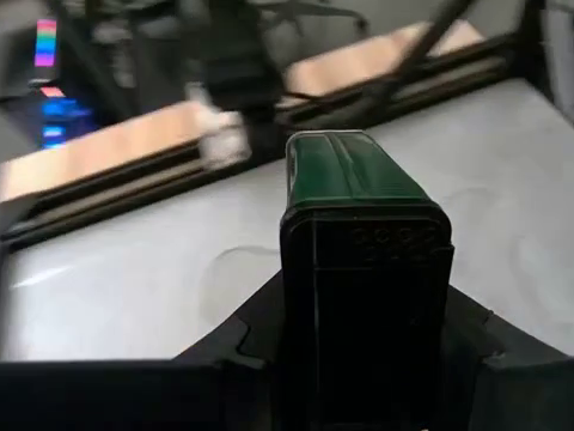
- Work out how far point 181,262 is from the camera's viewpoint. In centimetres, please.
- It's about 45.9 centimetres away.
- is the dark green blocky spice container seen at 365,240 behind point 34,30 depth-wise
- no
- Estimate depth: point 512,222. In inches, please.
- I'd estimate 15.4 inches.
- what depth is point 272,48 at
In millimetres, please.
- 397 millimetres, roughly.
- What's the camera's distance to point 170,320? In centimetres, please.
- Around 42.2 centimetres.
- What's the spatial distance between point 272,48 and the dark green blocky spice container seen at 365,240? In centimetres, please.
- My estimate is 37.5 centimetres.
